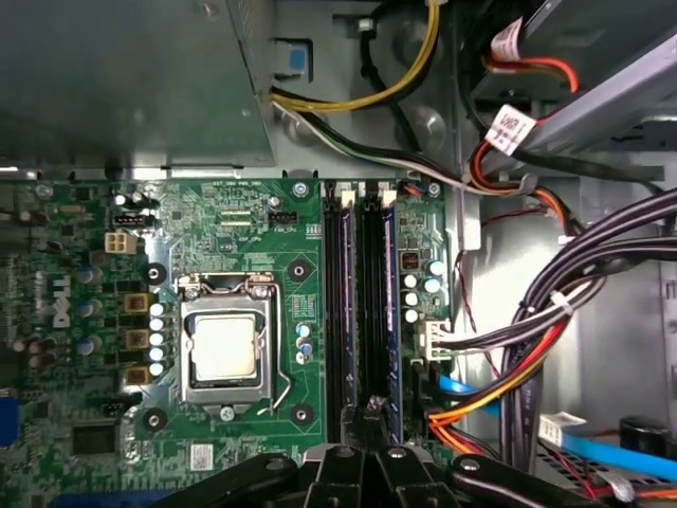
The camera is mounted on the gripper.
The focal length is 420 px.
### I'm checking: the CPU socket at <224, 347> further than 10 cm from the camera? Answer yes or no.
yes

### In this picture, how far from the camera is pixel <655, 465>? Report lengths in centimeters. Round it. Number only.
19

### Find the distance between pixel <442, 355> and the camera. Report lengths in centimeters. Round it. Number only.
20

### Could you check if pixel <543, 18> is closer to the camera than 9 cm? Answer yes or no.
no

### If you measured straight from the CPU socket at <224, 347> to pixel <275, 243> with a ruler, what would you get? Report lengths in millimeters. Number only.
59

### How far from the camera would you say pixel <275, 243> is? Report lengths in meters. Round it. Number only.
0.22

